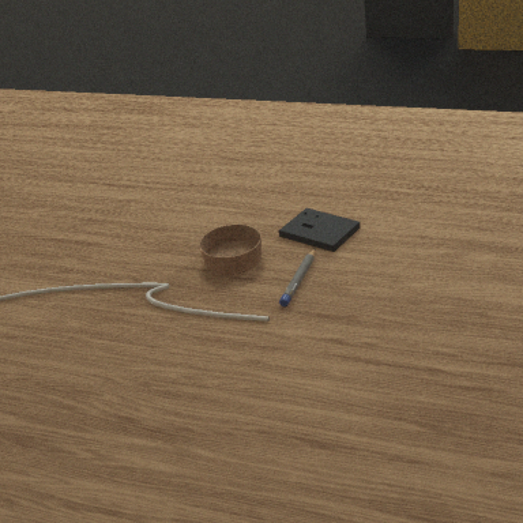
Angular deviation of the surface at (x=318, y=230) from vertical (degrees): 89
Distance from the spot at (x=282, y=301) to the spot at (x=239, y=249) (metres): 0.127
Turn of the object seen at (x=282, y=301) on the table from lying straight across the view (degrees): 69
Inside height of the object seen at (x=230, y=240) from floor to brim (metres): 0.021
